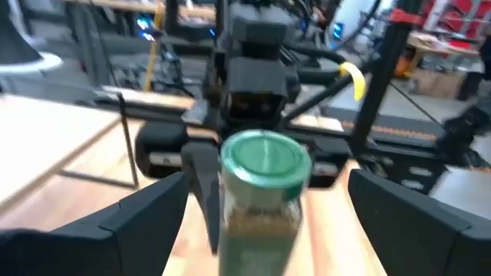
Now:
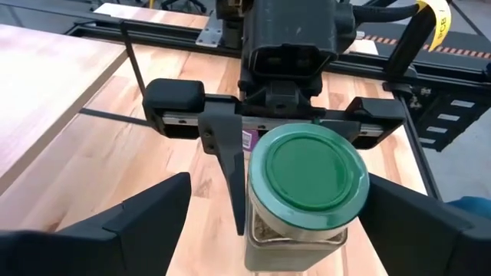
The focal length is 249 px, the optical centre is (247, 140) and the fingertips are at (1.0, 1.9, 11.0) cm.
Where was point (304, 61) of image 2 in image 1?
[266, 106]
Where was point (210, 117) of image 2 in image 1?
[191, 149]
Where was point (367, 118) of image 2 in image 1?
[321, 157]
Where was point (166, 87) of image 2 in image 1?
[156, 127]
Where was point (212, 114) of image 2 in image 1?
[193, 147]
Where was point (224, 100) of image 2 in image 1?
[204, 140]
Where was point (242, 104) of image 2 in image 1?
[218, 143]
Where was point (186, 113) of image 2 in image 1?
[171, 152]
